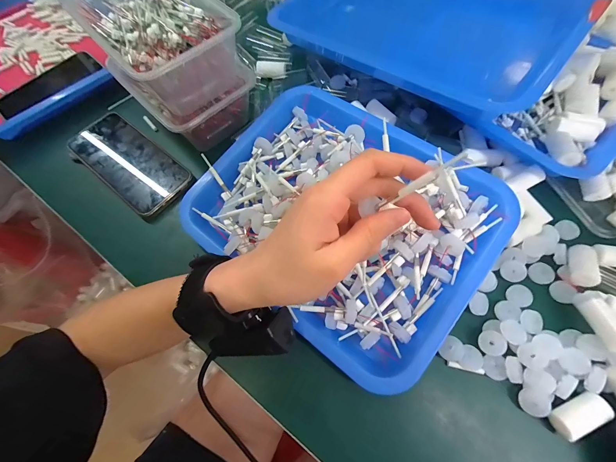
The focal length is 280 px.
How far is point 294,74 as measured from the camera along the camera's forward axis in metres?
0.40

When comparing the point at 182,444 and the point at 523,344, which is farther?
the point at 182,444

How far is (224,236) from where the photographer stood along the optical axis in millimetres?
289

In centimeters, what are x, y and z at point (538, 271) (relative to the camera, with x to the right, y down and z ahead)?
(23.3, 4.1, 28.1)

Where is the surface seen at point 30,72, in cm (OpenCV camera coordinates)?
(-45.5, -26.1, 45.6)

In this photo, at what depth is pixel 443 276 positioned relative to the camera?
0.26m

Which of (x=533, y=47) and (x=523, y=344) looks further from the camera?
(x=533, y=47)

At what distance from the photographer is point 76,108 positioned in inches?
15.73

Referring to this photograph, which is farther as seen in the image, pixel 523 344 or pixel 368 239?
pixel 523 344

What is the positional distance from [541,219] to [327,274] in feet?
0.87

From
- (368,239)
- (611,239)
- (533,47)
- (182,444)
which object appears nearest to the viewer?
(368,239)

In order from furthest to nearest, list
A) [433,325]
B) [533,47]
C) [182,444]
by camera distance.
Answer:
[182,444]
[533,47]
[433,325]

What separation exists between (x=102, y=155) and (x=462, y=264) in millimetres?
428

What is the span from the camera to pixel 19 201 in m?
0.59

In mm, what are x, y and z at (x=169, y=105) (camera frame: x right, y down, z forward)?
(-150, -136, 302)

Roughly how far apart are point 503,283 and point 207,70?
389mm

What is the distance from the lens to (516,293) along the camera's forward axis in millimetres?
271

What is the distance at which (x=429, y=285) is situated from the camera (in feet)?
0.85

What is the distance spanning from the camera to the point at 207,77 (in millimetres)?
320

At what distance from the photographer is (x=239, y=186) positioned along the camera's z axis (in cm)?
31.9

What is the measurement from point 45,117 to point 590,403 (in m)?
0.68

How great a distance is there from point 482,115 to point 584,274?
17.5cm

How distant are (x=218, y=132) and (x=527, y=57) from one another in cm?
39.8
